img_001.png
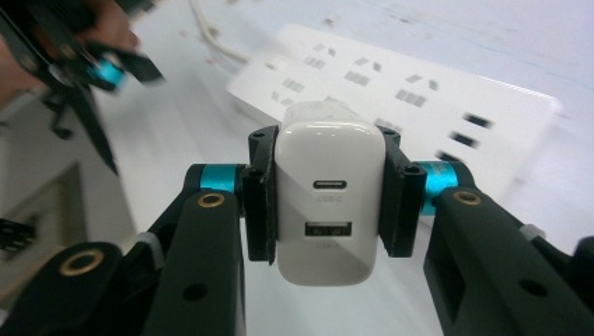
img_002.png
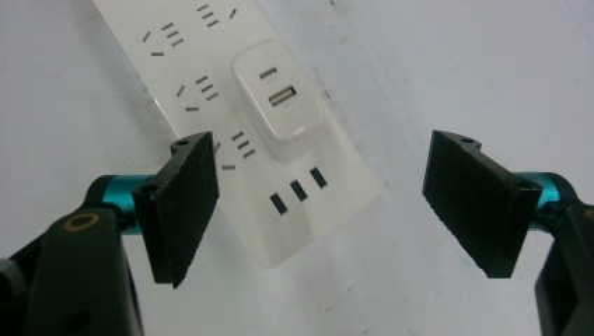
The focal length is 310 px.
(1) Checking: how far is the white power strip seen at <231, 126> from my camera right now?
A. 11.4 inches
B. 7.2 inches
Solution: B. 7.2 inches
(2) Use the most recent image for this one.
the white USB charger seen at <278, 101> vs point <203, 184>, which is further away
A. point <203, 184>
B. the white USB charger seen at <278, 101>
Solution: B. the white USB charger seen at <278, 101>
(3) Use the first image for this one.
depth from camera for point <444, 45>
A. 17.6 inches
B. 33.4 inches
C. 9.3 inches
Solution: C. 9.3 inches
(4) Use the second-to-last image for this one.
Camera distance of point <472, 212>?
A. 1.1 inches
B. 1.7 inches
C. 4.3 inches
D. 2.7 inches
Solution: D. 2.7 inches
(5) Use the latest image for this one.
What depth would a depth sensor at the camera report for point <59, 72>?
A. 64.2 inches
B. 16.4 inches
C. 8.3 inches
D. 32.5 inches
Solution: C. 8.3 inches
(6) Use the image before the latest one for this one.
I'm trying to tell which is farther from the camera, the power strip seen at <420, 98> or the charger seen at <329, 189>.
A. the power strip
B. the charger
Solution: A. the power strip
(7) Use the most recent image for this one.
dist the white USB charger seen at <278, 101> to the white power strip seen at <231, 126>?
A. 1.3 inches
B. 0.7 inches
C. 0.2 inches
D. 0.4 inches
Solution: A. 1.3 inches
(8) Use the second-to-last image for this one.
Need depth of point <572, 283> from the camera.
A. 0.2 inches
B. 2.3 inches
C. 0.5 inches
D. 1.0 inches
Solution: B. 2.3 inches
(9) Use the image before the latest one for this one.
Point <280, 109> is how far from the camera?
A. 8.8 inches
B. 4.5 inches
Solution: A. 8.8 inches
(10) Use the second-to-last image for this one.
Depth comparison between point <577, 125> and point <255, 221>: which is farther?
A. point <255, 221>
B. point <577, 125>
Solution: B. point <577, 125>
